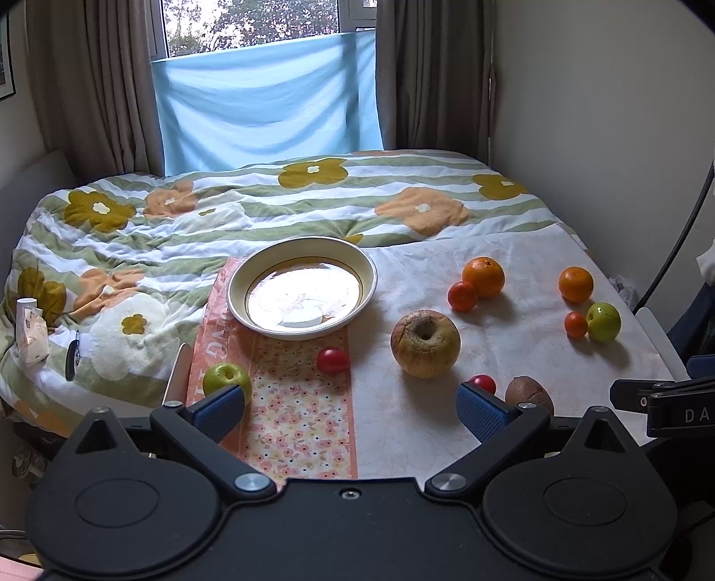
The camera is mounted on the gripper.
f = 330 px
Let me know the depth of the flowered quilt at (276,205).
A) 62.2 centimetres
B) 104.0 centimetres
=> B)
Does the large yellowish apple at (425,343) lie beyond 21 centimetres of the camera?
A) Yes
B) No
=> A)
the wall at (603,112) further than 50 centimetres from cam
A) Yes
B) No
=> A)
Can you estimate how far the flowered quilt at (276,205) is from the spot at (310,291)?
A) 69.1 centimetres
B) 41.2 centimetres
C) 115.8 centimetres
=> A)
